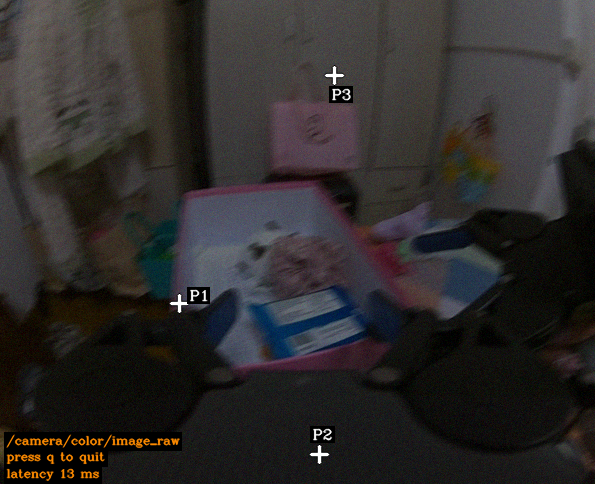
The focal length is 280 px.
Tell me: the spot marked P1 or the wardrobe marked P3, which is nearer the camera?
The spot marked P1.
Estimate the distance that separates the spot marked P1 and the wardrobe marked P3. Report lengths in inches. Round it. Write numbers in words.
Forty inches.
